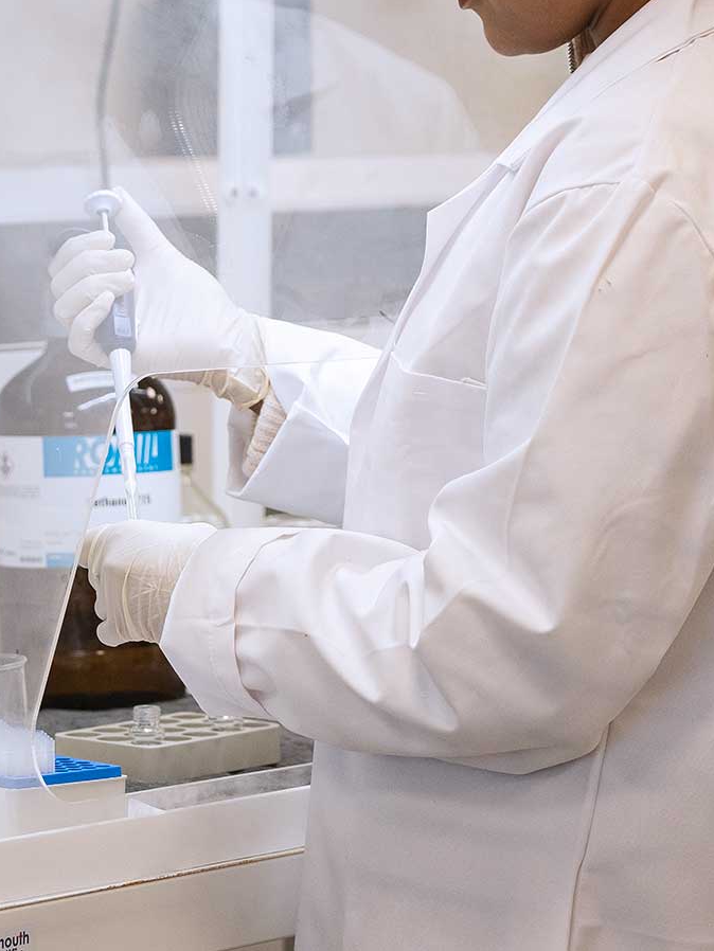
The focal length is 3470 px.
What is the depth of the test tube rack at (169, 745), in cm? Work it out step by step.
Edges: (65, 756), (274, 724)
Actual span ~ 13.2 cm
Span in the image = sqrt((274 - 65)**2 + (756 - 724)**2) = 211 px
Depth = focal length * actual span / span in the image = 3470 * 13.2 / 211 = 217.1 cm
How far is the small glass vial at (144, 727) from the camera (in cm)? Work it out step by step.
Edges: (147, 705), (147, 744)
Actual span ~ 2.5 cm
Span in the image = 744 - 705 = 39 px
Depth = focal length * actual span / span in the image = 3470 * 2.5 / 39 = 222.4 cm
